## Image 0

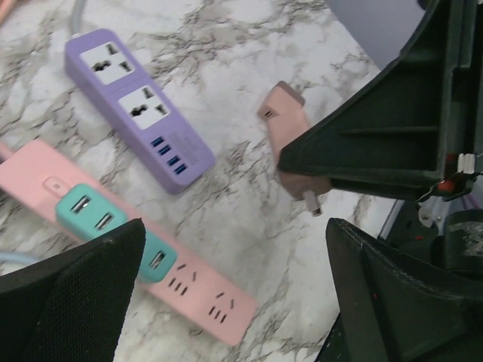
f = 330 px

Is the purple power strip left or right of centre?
left
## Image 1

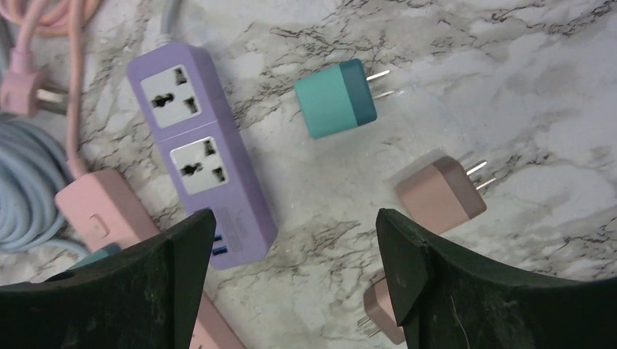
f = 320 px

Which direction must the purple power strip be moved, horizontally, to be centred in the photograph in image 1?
right
